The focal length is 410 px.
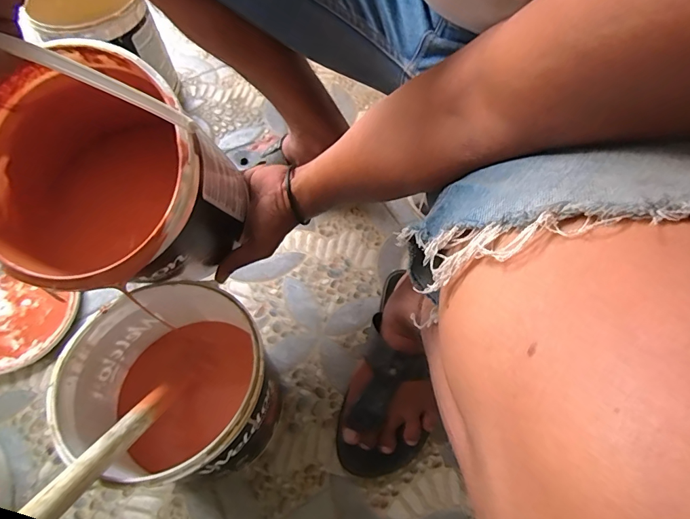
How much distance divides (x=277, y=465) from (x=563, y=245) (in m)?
0.461

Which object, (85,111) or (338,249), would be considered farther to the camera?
(338,249)

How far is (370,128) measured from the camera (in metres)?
0.326

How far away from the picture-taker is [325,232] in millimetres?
643

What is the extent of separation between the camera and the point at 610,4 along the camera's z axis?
0.458ft

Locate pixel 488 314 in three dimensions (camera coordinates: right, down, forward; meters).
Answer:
(0.054, 0.021, 0.152)

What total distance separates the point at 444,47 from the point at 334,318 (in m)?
0.367

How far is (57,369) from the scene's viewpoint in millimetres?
367

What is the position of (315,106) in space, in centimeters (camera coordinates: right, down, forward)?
(-4.1, -21.3, 56.3)

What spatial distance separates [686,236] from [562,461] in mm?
78

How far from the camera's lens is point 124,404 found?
46.5cm

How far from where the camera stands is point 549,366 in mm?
114

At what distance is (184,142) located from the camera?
0.300 m

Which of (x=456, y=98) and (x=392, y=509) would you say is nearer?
(x=456, y=98)

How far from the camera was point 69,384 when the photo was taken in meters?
0.382

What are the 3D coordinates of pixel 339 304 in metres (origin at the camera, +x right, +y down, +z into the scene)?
(-0.008, 0.066, 0.594)

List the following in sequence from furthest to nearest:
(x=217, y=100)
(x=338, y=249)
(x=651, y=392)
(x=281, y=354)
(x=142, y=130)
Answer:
1. (x=217, y=100)
2. (x=338, y=249)
3. (x=281, y=354)
4. (x=142, y=130)
5. (x=651, y=392)

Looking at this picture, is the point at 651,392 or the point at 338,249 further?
the point at 338,249

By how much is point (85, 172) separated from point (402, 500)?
1.647 ft

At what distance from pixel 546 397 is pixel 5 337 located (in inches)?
27.64

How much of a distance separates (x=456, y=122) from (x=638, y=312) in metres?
0.177

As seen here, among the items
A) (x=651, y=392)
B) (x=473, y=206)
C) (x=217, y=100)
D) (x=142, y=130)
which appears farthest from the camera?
(x=217, y=100)

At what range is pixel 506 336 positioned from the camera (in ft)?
0.449
